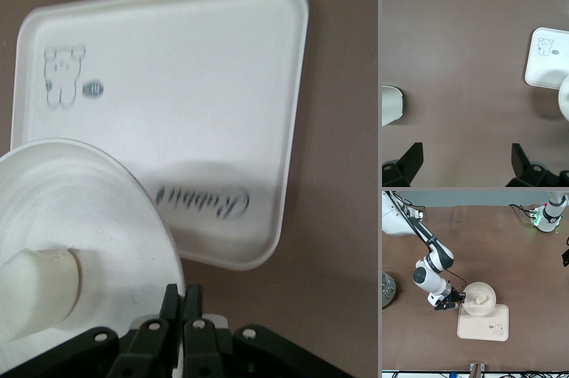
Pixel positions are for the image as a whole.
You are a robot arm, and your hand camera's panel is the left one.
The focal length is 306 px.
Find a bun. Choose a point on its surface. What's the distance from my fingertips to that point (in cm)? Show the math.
Where the fingertips would meet: pixel (184, 301), depth ≈ 16.4 cm
Bun: pixel (26, 295), depth ≈ 16.3 cm
Ahead = object depth - fingertip depth = 16.3 - 16.4 = -0.1 cm
Right of the fingertips ≈ -8.6 cm
Down from the fingertips ≈ -0.3 cm
Distance = sqrt(ahead^2 + right^2 + down^2) = sqrt((-0.1)^2 + (-8.6)^2 + (-0.3)^2) = 8.6 cm
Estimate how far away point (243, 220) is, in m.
0.24
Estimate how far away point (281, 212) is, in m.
0.23
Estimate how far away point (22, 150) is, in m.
0.19
